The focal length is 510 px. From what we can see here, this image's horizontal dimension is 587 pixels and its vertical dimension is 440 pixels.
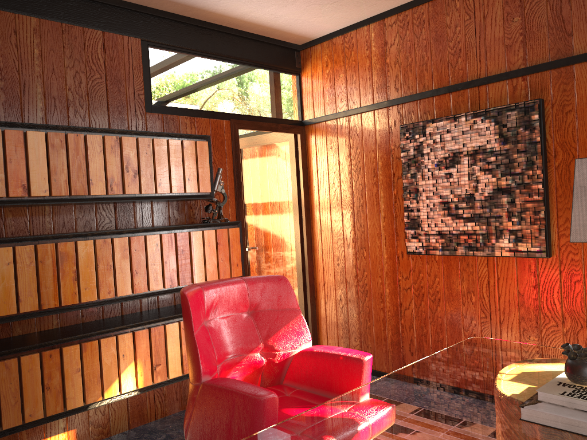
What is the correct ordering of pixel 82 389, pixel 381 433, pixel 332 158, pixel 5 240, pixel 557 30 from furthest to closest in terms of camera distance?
1. pixel 332 158
2. pixel 557 30
3. pixel 82 389
4. pixel 5 240
5. pixel 381 433

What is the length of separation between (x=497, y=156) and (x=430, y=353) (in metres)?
1.37

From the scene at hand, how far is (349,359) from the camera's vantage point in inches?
80.5

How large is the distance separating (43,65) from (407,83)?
7.30ft

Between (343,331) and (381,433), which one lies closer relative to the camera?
(381,433)

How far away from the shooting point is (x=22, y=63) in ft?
8.83

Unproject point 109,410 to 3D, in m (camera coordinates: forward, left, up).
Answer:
(2.96, 1.07, -1.11)

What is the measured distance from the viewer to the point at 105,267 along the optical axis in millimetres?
2645

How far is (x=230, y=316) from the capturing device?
228cm

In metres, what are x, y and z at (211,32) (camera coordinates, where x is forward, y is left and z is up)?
(3.53, 0.57, 1.30)

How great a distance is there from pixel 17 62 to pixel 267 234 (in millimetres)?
2303

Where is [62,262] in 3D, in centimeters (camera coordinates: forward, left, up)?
(250, 114, -21)

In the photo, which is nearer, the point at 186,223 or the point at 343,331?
the point at 186,223

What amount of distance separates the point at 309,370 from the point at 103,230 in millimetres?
1397

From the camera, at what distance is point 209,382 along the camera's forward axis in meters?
1.85

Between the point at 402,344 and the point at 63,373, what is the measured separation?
2.17 meters

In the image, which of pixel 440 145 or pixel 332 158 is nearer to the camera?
pixel 440 145

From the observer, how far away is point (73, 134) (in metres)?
2.55

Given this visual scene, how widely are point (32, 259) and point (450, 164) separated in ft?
7.83

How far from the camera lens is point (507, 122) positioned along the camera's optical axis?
9.45 feet

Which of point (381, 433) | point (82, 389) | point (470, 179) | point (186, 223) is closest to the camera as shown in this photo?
point (381, 433)

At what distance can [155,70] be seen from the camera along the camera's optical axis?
10.7ft

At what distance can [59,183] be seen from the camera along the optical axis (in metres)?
2.50
